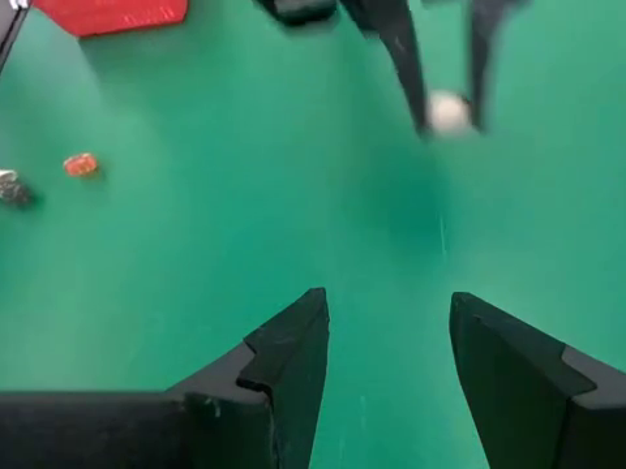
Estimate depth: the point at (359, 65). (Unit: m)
The z-distance from the camera to the point at (359, 65) is 0.371 m.
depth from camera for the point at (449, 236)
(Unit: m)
Looking through the camera, the point at (449, 236) is about 0.278 m away.
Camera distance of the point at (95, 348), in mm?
From the viewpoint of this photo, the point at (95, 348) is 297 mm away.
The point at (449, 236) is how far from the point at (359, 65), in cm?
The direct distance between the point at (359, 65) and the point at (449, 236) works out to 18.4 cm.
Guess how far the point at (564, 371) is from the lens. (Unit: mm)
Seen from the camera, the point at (564, 371) lies at a depth of 60 mm.
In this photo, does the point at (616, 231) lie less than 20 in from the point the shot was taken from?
Yep.
